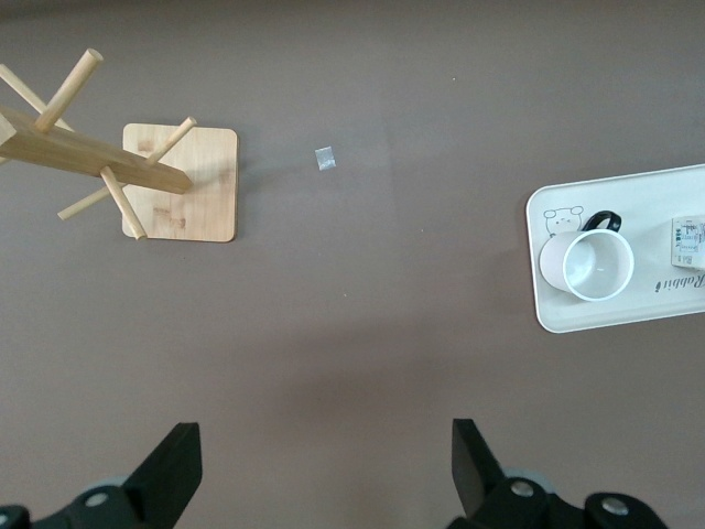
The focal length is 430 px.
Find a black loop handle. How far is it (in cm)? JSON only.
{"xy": [615, 220], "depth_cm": 58.9}
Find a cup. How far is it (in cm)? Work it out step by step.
Position in the image: (588, 263)
Edge pixels: (573, 231), (608, 298)
Size in pixels = √((608 − 573)² + (298 − 231)²) = 76 px
Physical size ≈ 10.2 cm
Distance = focal length × physical size / size in pixels = 430 × 10.2 / 76 = 57.7 cm
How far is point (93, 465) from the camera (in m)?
0.65
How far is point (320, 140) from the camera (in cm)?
61.2
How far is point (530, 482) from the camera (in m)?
0.11
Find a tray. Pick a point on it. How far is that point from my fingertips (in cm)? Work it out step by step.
Where the fingertips would meet: at (329, 430), depth ≈ 16.4 cm
Tray: at (662, 291), depth ≈ 64.2 cm
Ahead = object depth − fingertip depth = 64.2 − 16.4 = 47.8 cm
Right of the fingertips ≈ 47.5 cm
Down from the fingertips ≈ -2.8 cm
Total distance = √(ahead² + right² + down²) = √(47.8² + 47.5² + (-2.8)²) = 67.4 cm
